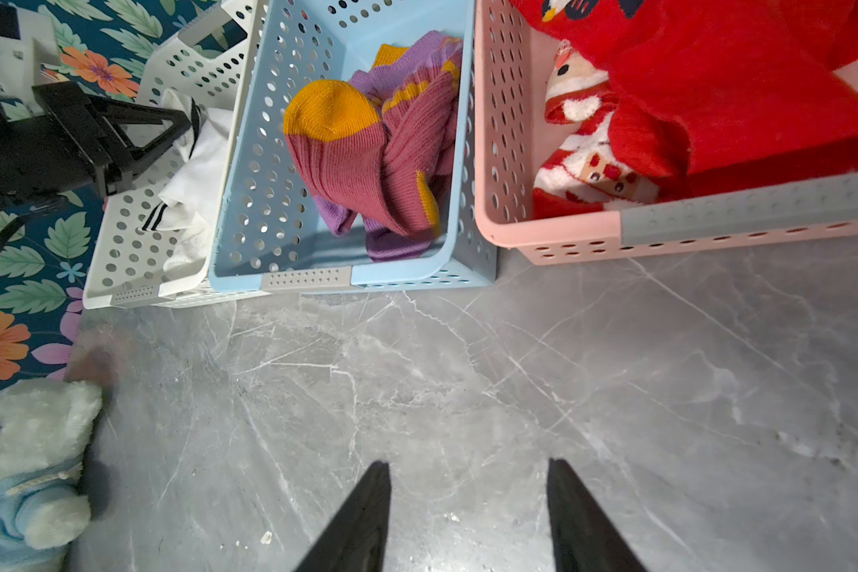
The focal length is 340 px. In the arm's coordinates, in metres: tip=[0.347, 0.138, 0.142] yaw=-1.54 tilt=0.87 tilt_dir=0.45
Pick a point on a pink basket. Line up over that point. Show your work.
Pink basket: pixel (829, 203)
Going straight down, the gripper lands at: (555, 438)
Offset right in the image ≈ 0.112 m
Offset up in the image ≈ 0.079 m
Image right, in the arm's axes = (cos(yaw), sin(yaw)) = (cos(-1.54), sin(-1.54)) = (0.031, -1.000)
Image up, in the arm's axes = (-sin(yaw), cos(yaw)) = (1.000, 0.031)
Move = offset right · image right + offset up · image up = 0.112 · (0.031, -1.000) + 0.079 · (1.000, 0.031) = (0.082, -0.110) m
New position = tip + move = (0.347, 0.138) + (0.082, -0.110) = (0.429, 0.028) m
Length of the move = √(0.082² + (-0.110)²) = 0.137 m
Lined up before the move (within 0.02 m)? 0.137 ≥ 0.02, so no
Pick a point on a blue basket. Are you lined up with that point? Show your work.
Blue basket: pixel (326, 28)
Going straight down, the gripper lands at: (555, 438)
Offset right in the image ≈ -0.196 m
Offset up in the image ≈ 0.366 m
Image right, in the arm's axes = (cos(yaw), sin(yaw)) = (cos(-1.54), sin(-1.54)) = (0.031, -1.000)
Image up, in the arm's axes = (-sin(yaw), cos(yaw)) = (1.000, 0.031)
Move = offset right · image right + offset up · image up = -0.196 · (0.031, -1.000) + 0.366 · (1.000, 0.031) = (0.360, 0.207) m
New position = tip + move = (0.347, 0.138) + (0.360, 0.207) = (0.707, 0.345) m
Length of the move = √(0.360² + 0.207²) = 0.415 m
Lined up (within 0.02 m)? 0.415 ≥ 0.02, so no
